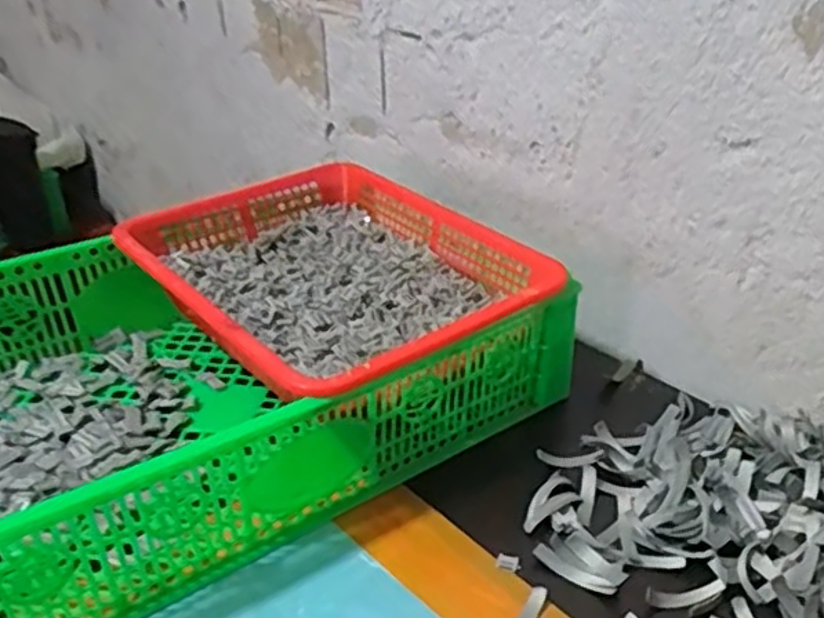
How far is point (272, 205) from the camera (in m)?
0.59
